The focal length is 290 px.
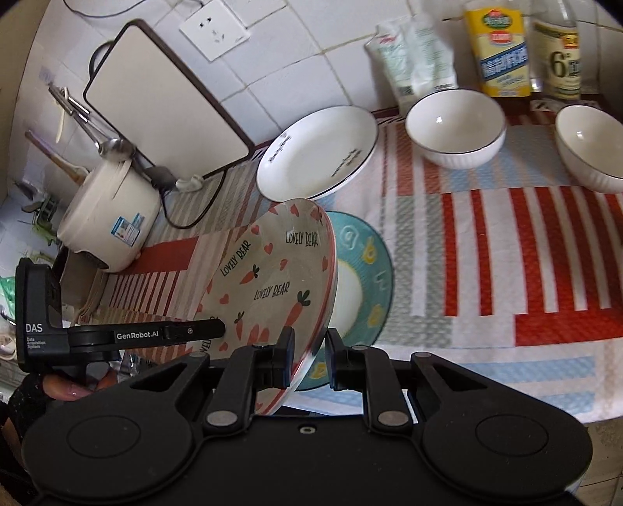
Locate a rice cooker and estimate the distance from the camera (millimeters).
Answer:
(111, 217), 536 millimeters

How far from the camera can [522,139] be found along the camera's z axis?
0.262 meters

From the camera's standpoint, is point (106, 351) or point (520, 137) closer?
point (106, 351)

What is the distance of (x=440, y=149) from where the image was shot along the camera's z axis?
29.4 centimetres

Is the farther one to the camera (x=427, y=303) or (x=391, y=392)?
(x=427, y=303)

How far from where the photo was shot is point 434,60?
0.284 meters

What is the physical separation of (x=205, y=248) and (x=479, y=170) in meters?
0.432

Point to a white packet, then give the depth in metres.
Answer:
(416, 58), 0.292 metres

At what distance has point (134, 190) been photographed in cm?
58.7

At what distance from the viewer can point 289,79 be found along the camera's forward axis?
1.303 ft

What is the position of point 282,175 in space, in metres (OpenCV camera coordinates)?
(-0.037, -0.148, 0.438)

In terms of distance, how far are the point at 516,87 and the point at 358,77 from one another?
239 mm

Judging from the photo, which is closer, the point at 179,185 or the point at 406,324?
the point at 406,324

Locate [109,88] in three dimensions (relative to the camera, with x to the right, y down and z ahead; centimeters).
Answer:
(-39.3, -36.3, 39.5)

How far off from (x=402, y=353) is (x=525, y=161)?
0.265m

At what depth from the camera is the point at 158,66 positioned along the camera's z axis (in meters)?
0.354

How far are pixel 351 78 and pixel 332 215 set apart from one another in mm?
247

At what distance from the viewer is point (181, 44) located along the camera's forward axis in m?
0.336

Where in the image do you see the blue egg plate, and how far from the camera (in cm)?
(366, 280), 28.9 cm

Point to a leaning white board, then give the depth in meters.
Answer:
(163,104), 0.430 meters

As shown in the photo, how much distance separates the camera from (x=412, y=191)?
0.316 m
